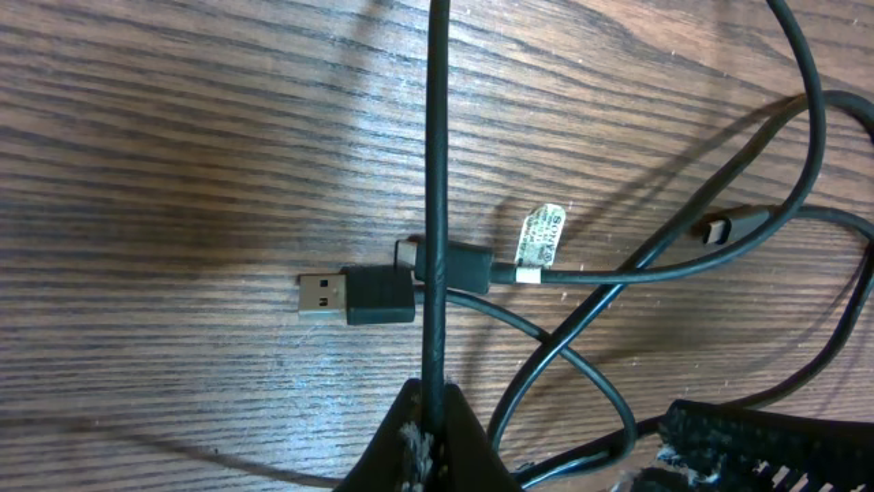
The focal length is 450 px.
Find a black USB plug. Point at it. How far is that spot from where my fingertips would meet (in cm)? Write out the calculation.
Where the fingertips would meet: pixel (433, 404), depth ≈ 9.5 cm
Black USB plug: pixel (362, 295), depth ≈ 11.6 cm
Ahead = object depth − fingertip depth = 11.6 − 9.5 = 2.1 cm
Right of the fingertips ≈ -1.9 cm
Down from the fingertips ≈ -2.1 cm
Distance = √(ahead² + right² + down²) = √(2.1² + (-1.9)² + (-2.1)²) = 3.5 cm
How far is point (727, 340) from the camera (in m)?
0.182
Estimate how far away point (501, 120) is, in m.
0.129
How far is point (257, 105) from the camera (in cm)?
10.8
